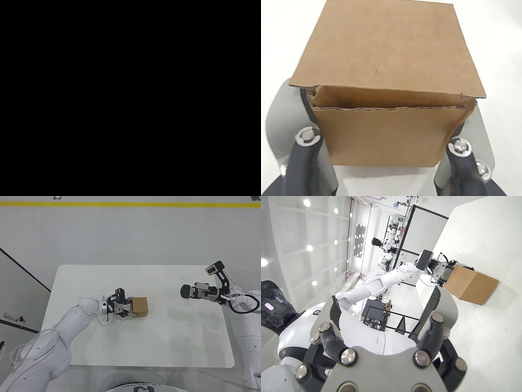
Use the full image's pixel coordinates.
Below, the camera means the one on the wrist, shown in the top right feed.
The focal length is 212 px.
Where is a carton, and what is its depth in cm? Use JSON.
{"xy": [387, 52], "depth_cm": 9.8}
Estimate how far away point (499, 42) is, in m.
0.25
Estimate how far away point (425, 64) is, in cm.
9.5
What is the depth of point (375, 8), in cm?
12.3
